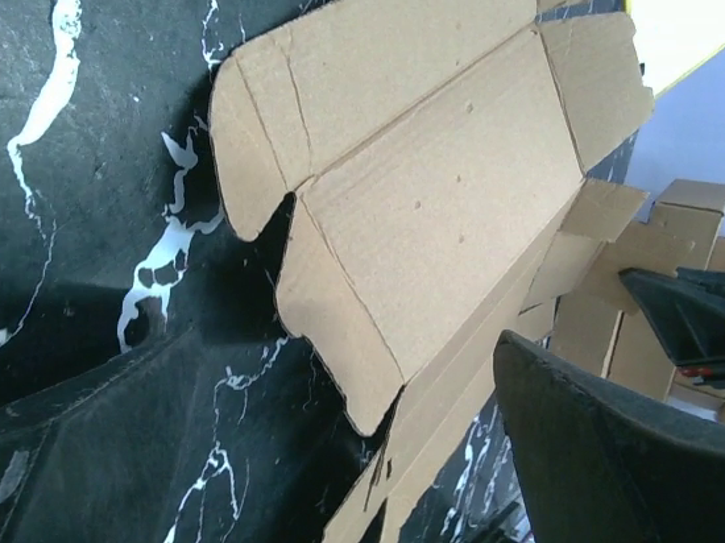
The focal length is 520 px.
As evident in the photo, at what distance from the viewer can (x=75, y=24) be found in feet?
0.372

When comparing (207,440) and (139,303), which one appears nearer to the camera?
(139,303)

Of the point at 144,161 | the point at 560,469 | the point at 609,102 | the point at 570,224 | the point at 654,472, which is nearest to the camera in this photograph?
the point at 654,472

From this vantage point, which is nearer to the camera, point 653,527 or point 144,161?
point 653,527

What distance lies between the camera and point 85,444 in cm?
8.3

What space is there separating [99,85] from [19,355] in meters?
0.067

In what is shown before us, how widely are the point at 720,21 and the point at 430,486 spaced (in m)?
0.485

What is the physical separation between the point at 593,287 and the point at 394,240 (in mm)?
255

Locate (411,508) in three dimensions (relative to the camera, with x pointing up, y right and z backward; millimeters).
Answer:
(-164, 34, -356)

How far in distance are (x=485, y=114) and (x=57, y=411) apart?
8.19 inches

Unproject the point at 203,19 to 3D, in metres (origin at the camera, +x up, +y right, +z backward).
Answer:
(0.069, -0.043, -0.139)

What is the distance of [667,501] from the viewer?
6.6 centimetres

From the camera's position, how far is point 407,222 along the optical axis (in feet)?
0.677

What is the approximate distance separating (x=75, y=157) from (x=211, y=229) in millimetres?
46

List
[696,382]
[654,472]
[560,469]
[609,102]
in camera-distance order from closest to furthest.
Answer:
[654,472] → [560,469] → [609,102] → [696,382]

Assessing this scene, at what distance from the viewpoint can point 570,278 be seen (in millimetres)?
391

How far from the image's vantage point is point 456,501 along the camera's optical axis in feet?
1.456

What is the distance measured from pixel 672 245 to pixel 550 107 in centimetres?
15.8

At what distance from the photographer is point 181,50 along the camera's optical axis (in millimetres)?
136

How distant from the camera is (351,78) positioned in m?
0.184

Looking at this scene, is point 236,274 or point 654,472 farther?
point 236,274

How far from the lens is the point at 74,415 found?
8.1 centimetres

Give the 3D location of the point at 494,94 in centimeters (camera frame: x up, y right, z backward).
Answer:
(8.1, 6.1, -23.8)
